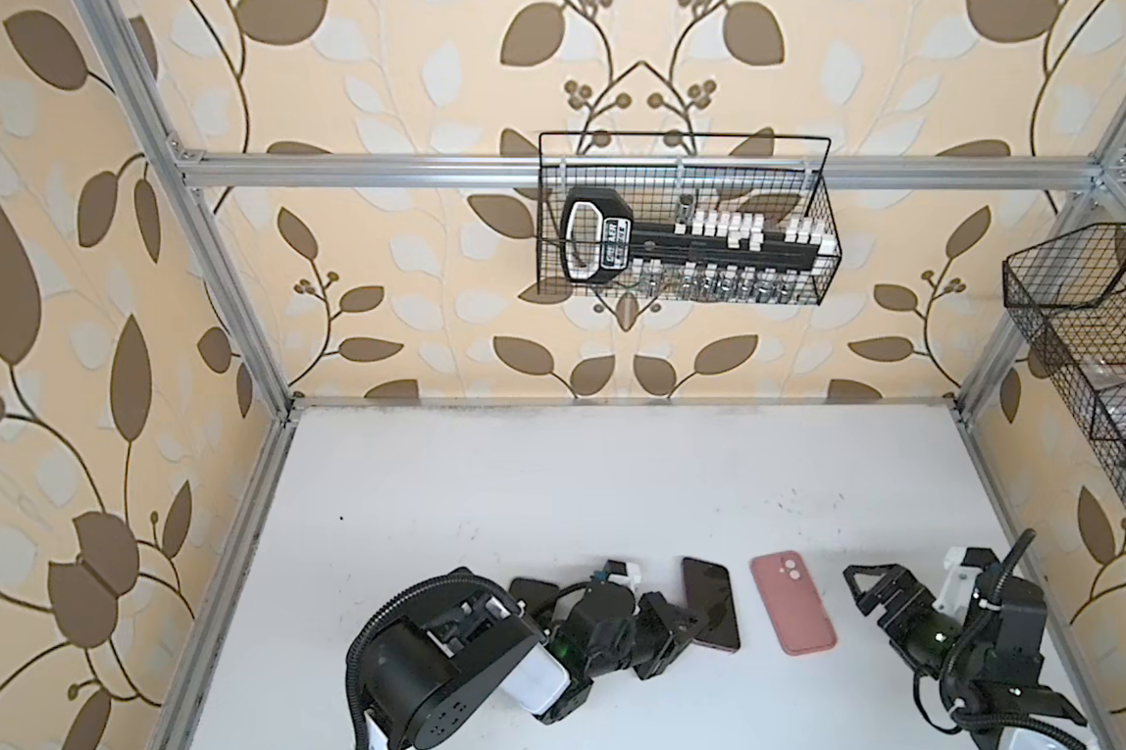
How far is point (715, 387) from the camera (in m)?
1.235
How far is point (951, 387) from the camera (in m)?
1.247
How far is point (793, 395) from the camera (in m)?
1.249
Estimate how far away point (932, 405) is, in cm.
122.5
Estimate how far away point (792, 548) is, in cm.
104.8
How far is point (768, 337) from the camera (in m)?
1.170
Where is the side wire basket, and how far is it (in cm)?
(1117, 316), 87.8 cm
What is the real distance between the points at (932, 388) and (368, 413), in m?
0.969
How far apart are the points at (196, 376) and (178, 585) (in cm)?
29.1
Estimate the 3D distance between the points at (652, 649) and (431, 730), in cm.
37.8
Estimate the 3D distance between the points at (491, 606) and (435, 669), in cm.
9.2
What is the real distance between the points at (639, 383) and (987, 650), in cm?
71.7
